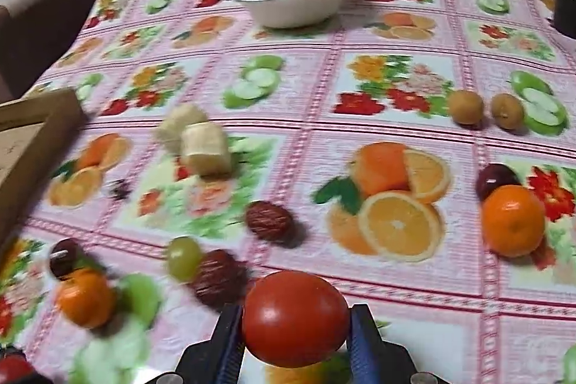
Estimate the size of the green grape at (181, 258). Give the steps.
True size ≈ 2.3 cm
Opposite edges: (174, 278), (190, 237)
Apparent size = √((190 - 174)² + (278 - 237)²) = 44 px
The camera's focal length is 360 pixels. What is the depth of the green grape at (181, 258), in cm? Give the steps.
Distance = focal length × true size / apparent size = 360 × 2.3 / 44 = 18.8 cm
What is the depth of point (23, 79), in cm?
107.0
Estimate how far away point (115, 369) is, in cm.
16.3
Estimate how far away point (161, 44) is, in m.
0.409
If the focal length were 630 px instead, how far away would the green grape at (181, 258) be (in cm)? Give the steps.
Distance = focal length × true size / apparent size = 630 × 2.3 / 44 = 32.9 cm
